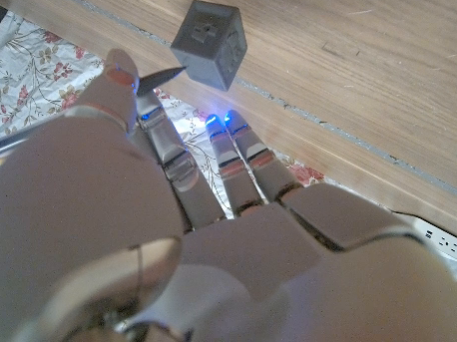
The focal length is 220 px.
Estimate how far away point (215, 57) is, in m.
0.210
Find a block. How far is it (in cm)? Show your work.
Location: (209, 45)
Endpoints: (180, 27), (244, 57)
Size in pixels = sqrt((244 - 180)^2 + (57 - 27)^2) = 71 px
Real size ≈ 7.4 cm
Depth = focal length * real size / size in pixels = 220 * 7.4 / 71 = 22.9 cm
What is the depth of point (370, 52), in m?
0.184
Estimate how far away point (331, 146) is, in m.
0.394
